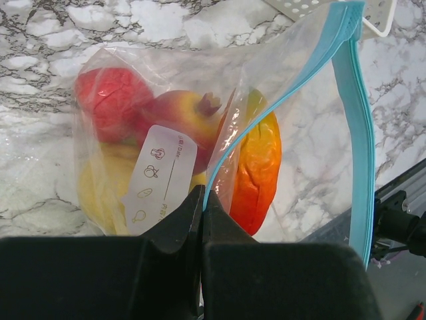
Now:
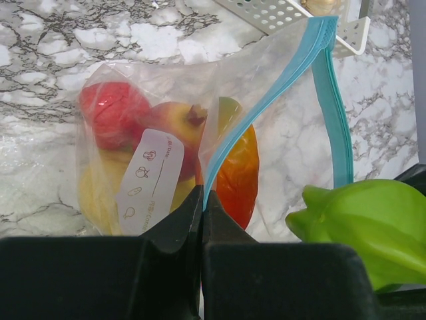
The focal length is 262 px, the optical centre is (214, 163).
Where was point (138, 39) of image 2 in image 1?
[139, 18]
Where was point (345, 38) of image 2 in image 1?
[368, 17]
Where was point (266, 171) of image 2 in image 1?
hidden
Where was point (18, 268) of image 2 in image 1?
on the gripper
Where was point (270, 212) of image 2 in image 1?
[279, 205]
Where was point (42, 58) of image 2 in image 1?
[32, 40]
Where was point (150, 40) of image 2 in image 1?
[153, 19]
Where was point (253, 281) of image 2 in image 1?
on the gripper
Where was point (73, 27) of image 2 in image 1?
[66, 4]
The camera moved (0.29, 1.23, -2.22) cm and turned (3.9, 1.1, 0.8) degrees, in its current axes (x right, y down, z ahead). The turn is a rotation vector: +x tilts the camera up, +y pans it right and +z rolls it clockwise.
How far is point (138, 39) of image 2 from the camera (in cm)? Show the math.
Same point in image 1: (139, 18)
Lens distortion: small
Without the rotation = (139, 18) rotated by (-3.9, -1.1, -0.8) degrees = (134, 41)
Shift in x = 134 − 138 = -4 px, too small to triangulate
Estimated depth ≈ 29.9 cm
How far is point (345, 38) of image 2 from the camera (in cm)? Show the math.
Same point in image 1: (368, 17)
Lens distortion: small
Without the rotation = (368, 17) rotated by (-3.9, -1.1, -0.8) degrees = (354, 39)
Shift in x = 354 − 345 = 9 px, too small to triangulate
Estimated depth ≈ 40.7 cm
